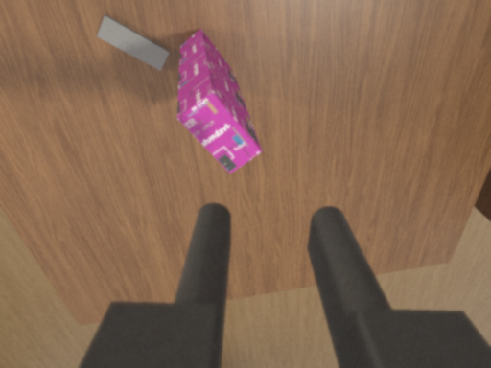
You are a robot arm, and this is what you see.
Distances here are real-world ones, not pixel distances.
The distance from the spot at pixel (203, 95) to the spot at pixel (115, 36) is 17.0 cm.
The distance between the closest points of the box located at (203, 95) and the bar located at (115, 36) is 1.2 cm.
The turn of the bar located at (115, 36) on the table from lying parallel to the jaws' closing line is 31 degrees.
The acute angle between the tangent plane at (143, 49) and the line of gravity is 90 degrees.
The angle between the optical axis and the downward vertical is 37 degrees.
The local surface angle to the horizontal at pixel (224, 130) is 0 degrees.
